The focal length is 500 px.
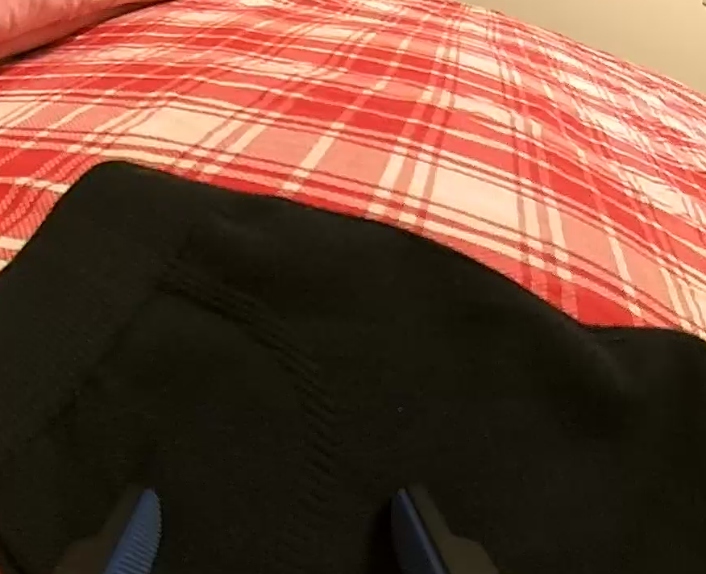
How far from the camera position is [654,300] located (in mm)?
194

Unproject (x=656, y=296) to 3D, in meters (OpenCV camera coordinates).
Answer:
(0.140, -0.002, 0.197)

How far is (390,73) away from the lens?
380 mm

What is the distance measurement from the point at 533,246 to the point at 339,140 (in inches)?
4.25

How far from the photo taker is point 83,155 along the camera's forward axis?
21.1 centimetres

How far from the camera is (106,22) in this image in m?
0.48

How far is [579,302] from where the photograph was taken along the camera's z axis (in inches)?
6.93

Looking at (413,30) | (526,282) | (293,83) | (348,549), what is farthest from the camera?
(413,30)

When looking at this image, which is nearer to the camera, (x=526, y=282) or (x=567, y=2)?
(x=526, y=282)

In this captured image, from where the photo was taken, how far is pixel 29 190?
0.609 ft

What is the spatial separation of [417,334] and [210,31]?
439mm

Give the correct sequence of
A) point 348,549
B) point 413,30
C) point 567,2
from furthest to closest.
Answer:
point 567,2, point 413,30, point 348,549

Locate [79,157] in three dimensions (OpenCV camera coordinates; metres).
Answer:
(-0.129, -0.069, 0.211)

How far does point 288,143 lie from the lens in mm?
234

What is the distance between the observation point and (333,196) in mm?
197

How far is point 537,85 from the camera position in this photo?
48.6 cm

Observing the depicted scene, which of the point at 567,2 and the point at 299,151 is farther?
the point at 567,2

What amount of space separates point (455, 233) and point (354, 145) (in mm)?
81

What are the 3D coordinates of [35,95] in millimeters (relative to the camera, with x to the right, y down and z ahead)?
(-214, -148, 281)

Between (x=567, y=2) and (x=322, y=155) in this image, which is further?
(x=567, y=2)

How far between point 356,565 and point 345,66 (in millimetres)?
371

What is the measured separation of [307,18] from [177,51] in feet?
0.77

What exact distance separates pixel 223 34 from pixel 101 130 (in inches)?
10.12
